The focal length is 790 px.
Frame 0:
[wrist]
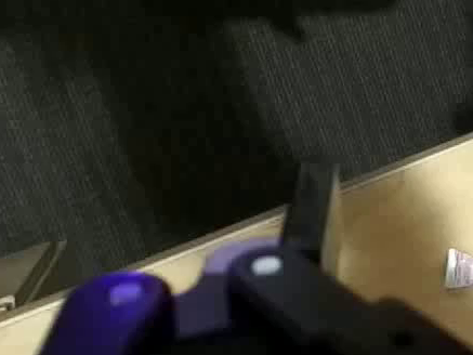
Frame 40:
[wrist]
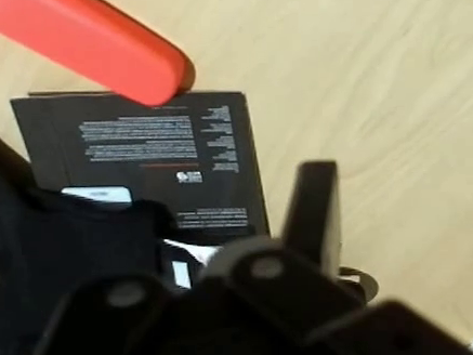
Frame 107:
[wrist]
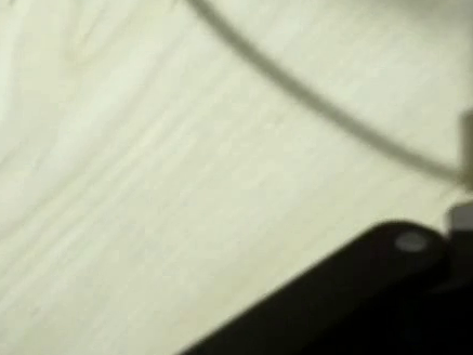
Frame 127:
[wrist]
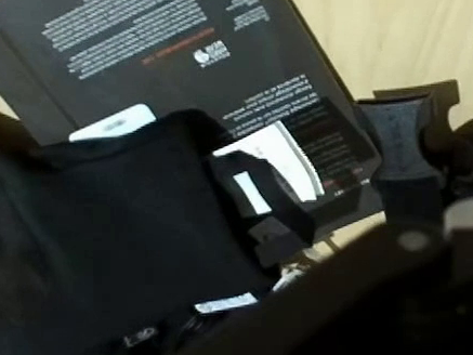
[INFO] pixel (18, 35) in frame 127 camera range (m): 0.34
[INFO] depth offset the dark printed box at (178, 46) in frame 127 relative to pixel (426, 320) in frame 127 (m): 0.21
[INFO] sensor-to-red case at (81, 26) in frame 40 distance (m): 0.41
